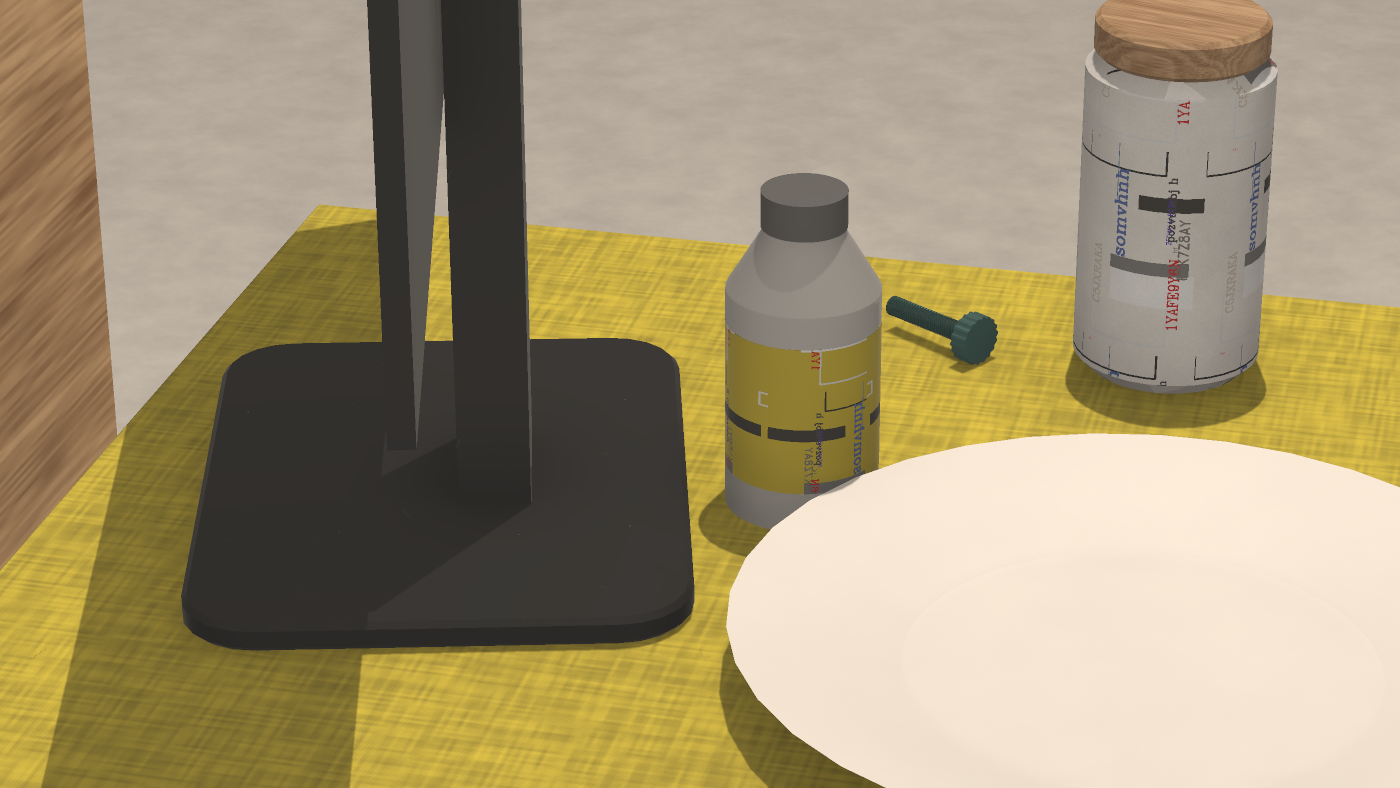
the bolt at column 962, row 332 depth value ... 1.40 m
foreground pick, the jar at column 1174, row 192 vs the spot at column 937, row 744 ... the spot at column 937, row 744
straight-line distance the jar at column 1174, row 192 to the monitor at column 483, row 497 ... 0.28 m
the spot at column 541, row 287 distance from the bottle at column 800, row 354 ... 0.24 m
depth reading for the bottle at column 800, row 354 ... 1.25 m
farther from viewpoint the spot at column 1252, row 554 vs the spot at column 1006, row 260 ... the spot at column 1006, row 260
estimated depth of the monitor at column 483, row 497 ... 1.28 m
